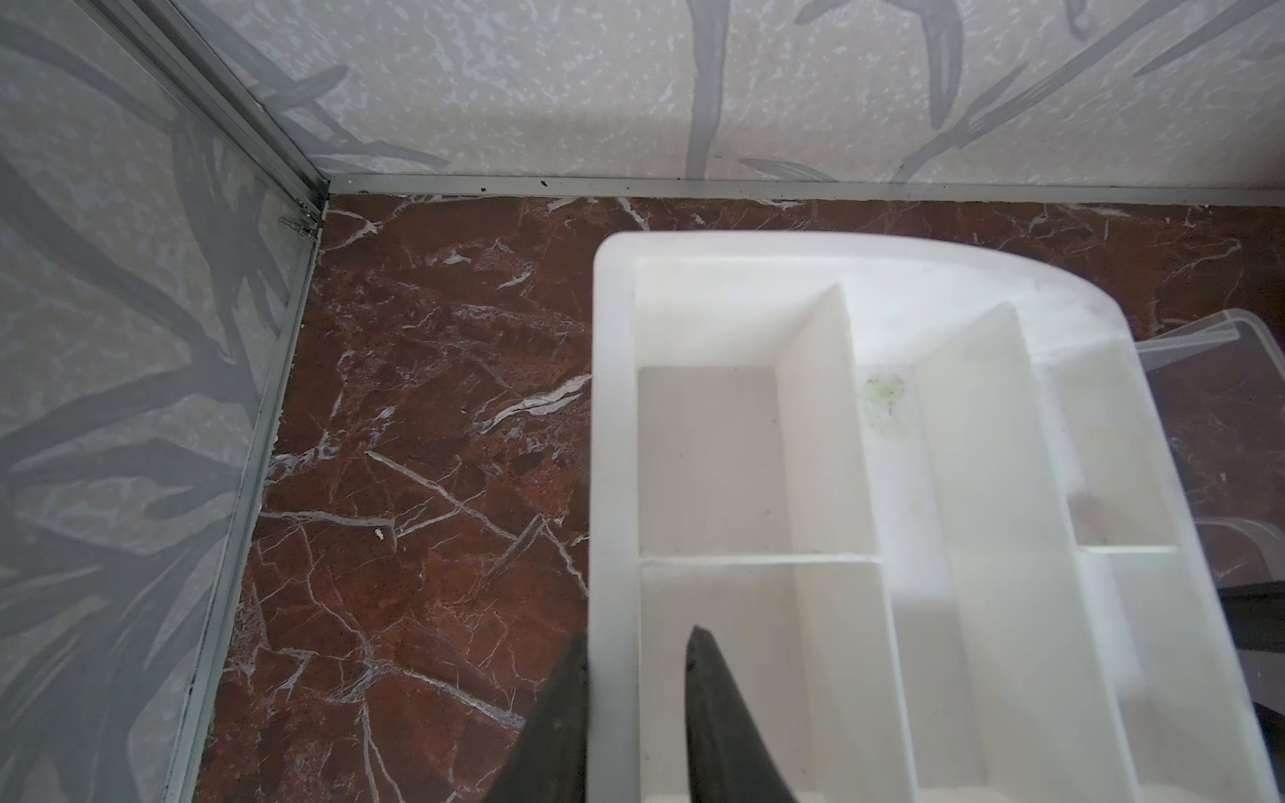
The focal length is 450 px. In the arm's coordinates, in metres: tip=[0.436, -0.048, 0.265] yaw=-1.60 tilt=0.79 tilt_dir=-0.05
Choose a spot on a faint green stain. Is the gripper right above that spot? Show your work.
Faint green stain: at (884, 395)
Where the gripper would land: (640, 654)
Gap right in the image ≈ 0.090 m
Gap up in the image ≈ 0.070 m
Image right, in the arm's axes = (cos(yaw), sin(yaw)) = (cos(-1.60), sin(-1.60)) = (-0.029, -1.000)
Image up, in the arm's axes = (-sin(yaw), cos(yaw)) = (1.000, -0.029)
Move = gap right × image right + gap up × image up = 0.090 × (-0.029, -1.000) + 0.070 × (1.000, -0.029) = (0.067, -0.092) m
Goal = tip + move = (0.436, -0.048) + (0.067, -0.092) = (0.503, -0.140) m
Distance to move = √(0.067² + (-0.092)²) = 0.114 m
Lined up (within 0.02 m)? 0.114 ≥ 0.02, so no
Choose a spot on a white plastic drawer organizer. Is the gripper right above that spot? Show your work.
White plastic drawer organizer: at (612, 416)
Where the gripper would land: (640, 654)
Gap right in the image ≈ -0.005 m
Gap up in the image ≈ 0.045 m
Image right, in the arm's axes = (cos(yaw), sin(yaw)) = (cos(-1.60), sin(-1.60)) = (-0.029, -1.000)
Image up, in the arm's axes = (-sin(yaw), cos(yaw)) = (1.000, -0.029)
Move = gap right × image right + gap up × image up = -0.005 × (-0.029, -1.000) + 0.045 × (1.000, -0.029) = (0.045, 0.004) m
Goal = tip + move = (0.436, -0.048) + (0.045, 0.004) = (0.481, -0.044) m
Distance to move = √(0.045² + 0.004²) = 0.045 m
Lined up (within 0.02 m)? 0.045 ≥ 0.02, so no
